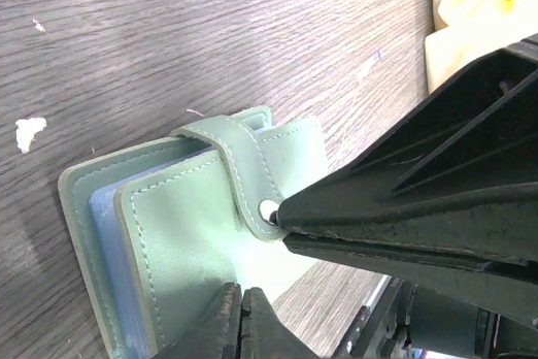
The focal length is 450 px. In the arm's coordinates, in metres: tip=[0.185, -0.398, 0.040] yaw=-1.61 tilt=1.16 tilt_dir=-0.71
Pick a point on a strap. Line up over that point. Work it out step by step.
Strap: at (219, 130)
Spot straight below the gripper: (237, 294)
Error right in the picture ≈ -0.008 m
Error up in the picture ≈ 0.053 m
Picture right, in the arm's axes = (cos(yaw), sin(yaw)) = (cos(-1.61), sin(-1.61)) = (-0.039, -0.999)
Picture up, in the arm's axes = (-sin(yaw), cos(yaw)) = (0.999, -0.039)
Move = error right * picture right + error up * picture up = -0.008 * (-0.039, -0.999) + 0.053 * (0.999, -0.039) = (0.053, 0.006) m
New position = tip + move = (0.185, -0.398) + (0.053, 0.006) = (0.238, -0.392) m
Length of the move = sqrt(0.053^2 + 0.006^2) = 0.053 m
Lined up before moving (within 0.02 m)? 0.053 >= 0.02, so no
